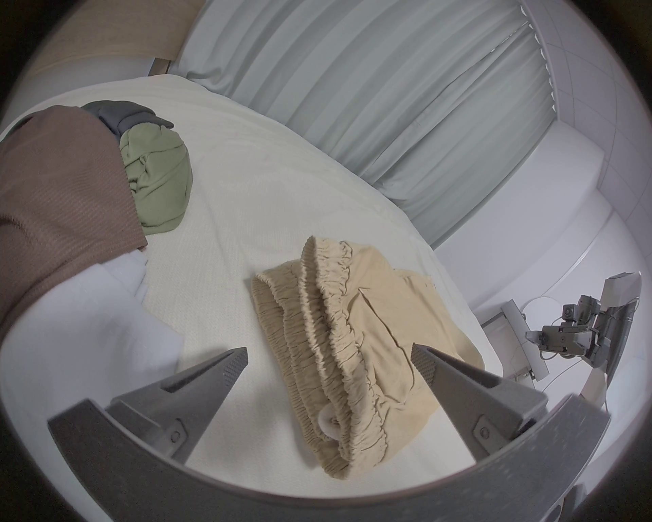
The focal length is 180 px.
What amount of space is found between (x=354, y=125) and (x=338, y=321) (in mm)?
1214

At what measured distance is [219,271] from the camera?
0.434 feet

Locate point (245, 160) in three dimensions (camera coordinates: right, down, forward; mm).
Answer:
(-145, -183, 273)

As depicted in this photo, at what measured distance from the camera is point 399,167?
1201 mm

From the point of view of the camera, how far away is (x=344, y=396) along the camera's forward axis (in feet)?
0.281

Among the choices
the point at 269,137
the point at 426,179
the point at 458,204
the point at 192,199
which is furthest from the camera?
the point at 458,204

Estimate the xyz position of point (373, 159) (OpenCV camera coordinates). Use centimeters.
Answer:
(33.8, -72.1, 111.7)

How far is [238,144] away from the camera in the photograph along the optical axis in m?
0.299

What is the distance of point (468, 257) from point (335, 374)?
2250 millimetres

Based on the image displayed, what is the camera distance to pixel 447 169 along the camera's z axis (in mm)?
1196

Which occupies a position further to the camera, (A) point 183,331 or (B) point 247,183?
(B) point 247,183

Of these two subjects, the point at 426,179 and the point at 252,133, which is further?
the point at 426,179

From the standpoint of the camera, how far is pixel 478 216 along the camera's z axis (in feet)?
5.128

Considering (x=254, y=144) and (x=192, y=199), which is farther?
(x=254, y=144)

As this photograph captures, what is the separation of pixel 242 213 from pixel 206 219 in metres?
0.045

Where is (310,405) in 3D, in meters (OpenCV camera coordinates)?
(-0.010, 0.091, 0.092)

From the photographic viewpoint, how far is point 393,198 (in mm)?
1369

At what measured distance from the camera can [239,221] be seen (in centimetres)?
18.0

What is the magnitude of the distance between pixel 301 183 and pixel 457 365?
384mm

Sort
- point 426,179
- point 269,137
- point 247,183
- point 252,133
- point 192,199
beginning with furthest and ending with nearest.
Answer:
point 426,179 → point 269,137 → point 252,133 → point 247,183 → point 192,199

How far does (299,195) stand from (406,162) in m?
1.253

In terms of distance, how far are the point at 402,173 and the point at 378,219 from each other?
930 mm

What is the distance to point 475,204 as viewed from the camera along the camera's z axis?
1501 mm
